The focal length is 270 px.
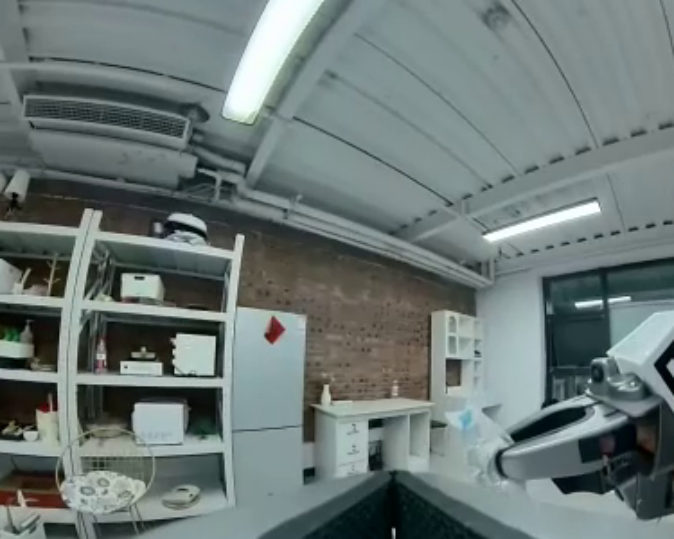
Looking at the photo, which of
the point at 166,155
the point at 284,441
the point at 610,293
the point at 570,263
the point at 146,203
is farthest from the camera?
the point at 570,263

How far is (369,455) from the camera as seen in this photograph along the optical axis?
2468 mm

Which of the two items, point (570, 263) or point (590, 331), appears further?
point (570, 263)

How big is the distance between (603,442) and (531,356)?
414.4 centimetres

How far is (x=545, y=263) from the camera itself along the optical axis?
329.5 cm

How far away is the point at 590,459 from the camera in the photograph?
9.5 centimetres

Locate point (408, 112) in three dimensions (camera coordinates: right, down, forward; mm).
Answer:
(463, -1135, 1848)

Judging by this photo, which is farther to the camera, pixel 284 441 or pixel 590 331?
pixel 590 331

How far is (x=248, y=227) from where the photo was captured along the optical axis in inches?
104.93

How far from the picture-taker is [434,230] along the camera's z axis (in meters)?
3.027

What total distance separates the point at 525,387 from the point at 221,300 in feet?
13.173

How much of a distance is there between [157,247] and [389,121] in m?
1.770

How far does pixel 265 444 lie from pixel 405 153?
250.9 cm

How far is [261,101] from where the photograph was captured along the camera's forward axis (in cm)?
146.9

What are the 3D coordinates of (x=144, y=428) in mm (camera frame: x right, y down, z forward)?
(-1209, 865, 1320)

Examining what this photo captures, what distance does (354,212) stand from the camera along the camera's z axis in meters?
3.234

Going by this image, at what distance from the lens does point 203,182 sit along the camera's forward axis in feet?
8.024

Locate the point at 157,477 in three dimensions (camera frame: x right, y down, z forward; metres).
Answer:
(-1.493, 1.480, 1.567)

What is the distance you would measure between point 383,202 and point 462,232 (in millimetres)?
1164

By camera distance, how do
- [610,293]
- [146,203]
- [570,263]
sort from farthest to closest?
[570,263] > [610,293] > [146,203]

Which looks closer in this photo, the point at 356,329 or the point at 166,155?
the point at 166,155

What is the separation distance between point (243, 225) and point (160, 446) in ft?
6.419

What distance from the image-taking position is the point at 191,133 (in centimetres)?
205.1
